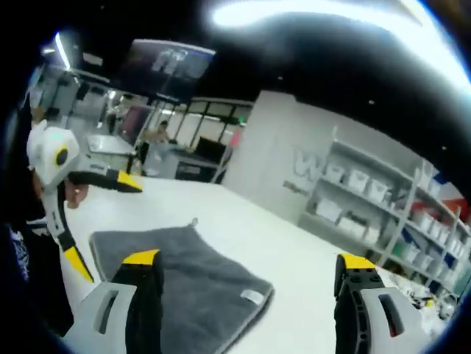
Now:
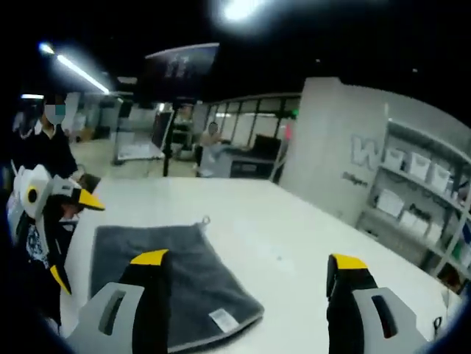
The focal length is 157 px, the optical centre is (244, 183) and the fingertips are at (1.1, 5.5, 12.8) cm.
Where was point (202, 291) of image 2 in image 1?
[225, 279]
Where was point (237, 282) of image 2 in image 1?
[246, 270]
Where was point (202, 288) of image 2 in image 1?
[222, 276]
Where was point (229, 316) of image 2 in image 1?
[256, 293]
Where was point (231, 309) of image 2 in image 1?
[253, 288]
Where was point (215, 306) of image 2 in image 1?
[240, 289]
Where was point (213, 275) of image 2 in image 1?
[223, 266]
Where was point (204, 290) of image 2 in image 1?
[225, 278]
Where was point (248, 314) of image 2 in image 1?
[266, 289]
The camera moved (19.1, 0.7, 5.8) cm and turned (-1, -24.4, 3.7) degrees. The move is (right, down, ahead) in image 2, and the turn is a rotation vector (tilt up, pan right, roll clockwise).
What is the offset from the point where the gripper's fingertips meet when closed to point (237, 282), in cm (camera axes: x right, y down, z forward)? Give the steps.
In image 1: (246, 270)
Lens distortion: large, but it has little effect on this depth
With the camera's turn undone = (246, 270) rotated by (1, 24.4, -3.7) degrees = (324, 273)
Disparity in x = 324 - 237 = 87 px
Pixels from centre = 324 - 244 = 80 px
Depth = (focal length · move right - pixels from centre · move ahead) / disparity = (157 · 19.1 - 80 · 5.8) / 87 = (2998.7 - 464) / 87 = 2534.7 / 87 = 29.1 cm
Right of the camera ≈ -1.5 cm
Down from the camera ≈ 21.6 cm
From the fingertips = (right, down, depth) - fingertips = (-1.5, 21.6, 29.1) - (1.1, 5.5, 12.8) = (-2.6, 16.1, 16.3) cm
Between the fingers? no
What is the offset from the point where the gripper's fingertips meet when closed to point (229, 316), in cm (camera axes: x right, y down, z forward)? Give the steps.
In image 1: (256, 293)
Lens distortion: too large to triangulate
Depth by eye ≈ 20.0 cm
Right of the camera ≈ -2.5 cm
Down from the camera ≈ 23.4 cm
From the fingertips = (right, down, depth) - fingertips = (-2.5, 23.4, 20.0) - (1.1, 5.5, 12.8) = (-3.6, 17.9, 7.2) cm
Between the fingers? no
